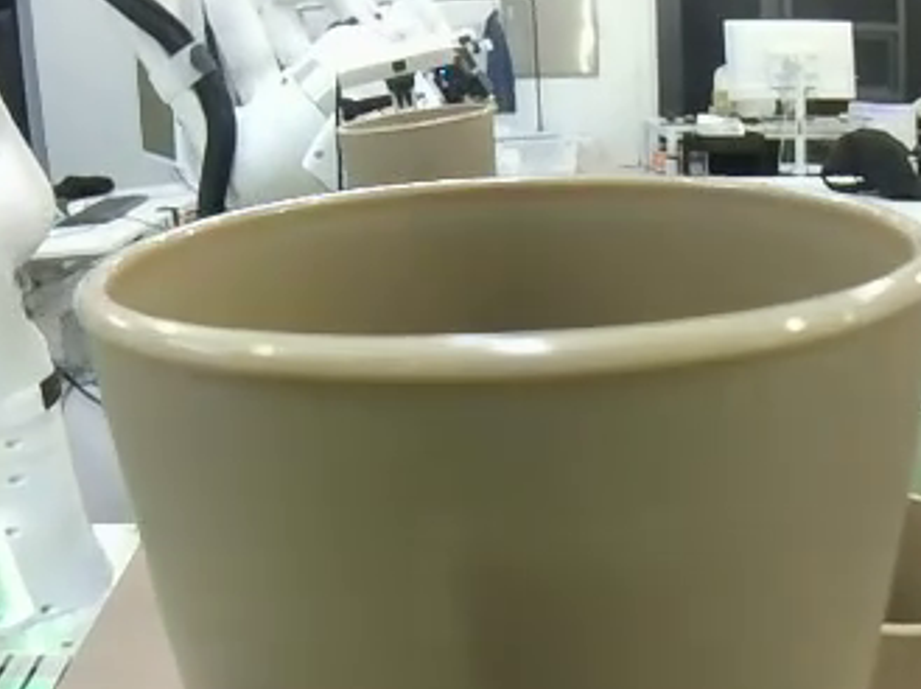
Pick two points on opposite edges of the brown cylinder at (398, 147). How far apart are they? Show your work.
Physical size: about 8.2 cm
Edge pixels: (341, 152), (494, 140)
Apparent size = sqrt((494 - 341)^2 + (152 - 140)^2) = 153 px
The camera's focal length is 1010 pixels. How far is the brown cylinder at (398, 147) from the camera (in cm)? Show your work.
Depth = focal length * physical size / apparent size = 1010 * 8.2 / 153 = 54.1 cm
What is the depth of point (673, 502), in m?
0.064
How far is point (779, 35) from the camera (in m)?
5.231
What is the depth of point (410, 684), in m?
0.070
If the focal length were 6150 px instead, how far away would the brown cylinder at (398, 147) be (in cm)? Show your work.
Depth = focal length * physical size / apparent size = 6150 * 8.2 / 153 = 329.6 cm
